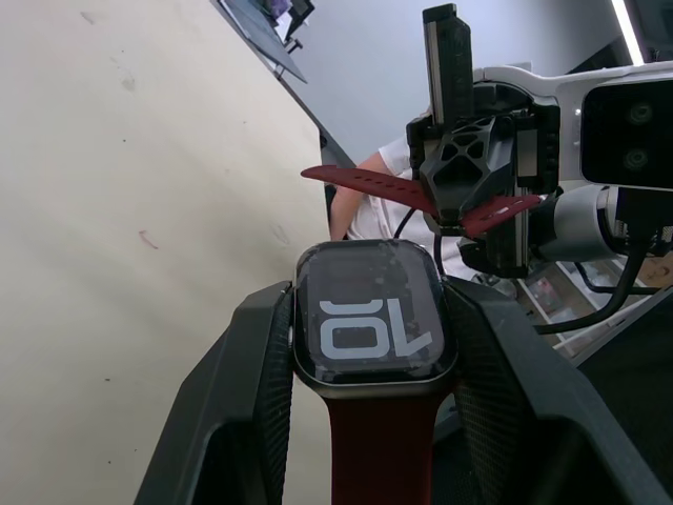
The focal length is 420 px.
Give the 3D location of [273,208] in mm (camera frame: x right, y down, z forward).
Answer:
(-43, -30, 292)

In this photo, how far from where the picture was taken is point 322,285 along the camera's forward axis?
96 millimetres

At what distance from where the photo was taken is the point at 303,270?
0.100m

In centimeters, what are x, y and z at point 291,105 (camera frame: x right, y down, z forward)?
(-5.0, -16.8, 47.7)

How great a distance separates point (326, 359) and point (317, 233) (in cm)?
25.1

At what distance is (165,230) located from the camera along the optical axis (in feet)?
0.623

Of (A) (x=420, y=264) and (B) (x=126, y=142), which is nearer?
(A) (x=420, y=264)

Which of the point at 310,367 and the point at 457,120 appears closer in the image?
the point at 310,367

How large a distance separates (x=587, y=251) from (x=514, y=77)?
0.200m

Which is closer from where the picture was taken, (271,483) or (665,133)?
(271,483)

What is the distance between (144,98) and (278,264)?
4.88 inches

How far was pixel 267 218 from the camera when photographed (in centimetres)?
27.7

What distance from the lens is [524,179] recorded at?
169 mm

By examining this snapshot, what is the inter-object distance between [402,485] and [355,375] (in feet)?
0.085

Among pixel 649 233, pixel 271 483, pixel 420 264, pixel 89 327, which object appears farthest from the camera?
pixel 649 233

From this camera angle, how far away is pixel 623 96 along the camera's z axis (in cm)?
14.4

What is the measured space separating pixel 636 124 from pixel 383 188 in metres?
0.093

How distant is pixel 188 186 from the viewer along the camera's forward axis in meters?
0.226

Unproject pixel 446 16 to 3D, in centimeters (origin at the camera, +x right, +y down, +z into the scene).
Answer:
(4.0, -8.5, 14.7)

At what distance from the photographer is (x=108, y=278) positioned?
150mm

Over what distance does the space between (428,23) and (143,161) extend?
0.484 ft

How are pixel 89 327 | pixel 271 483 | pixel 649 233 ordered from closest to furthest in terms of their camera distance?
pixel 271 483, pixel 89 327, pixel 649 233

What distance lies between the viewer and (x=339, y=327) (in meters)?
0.086
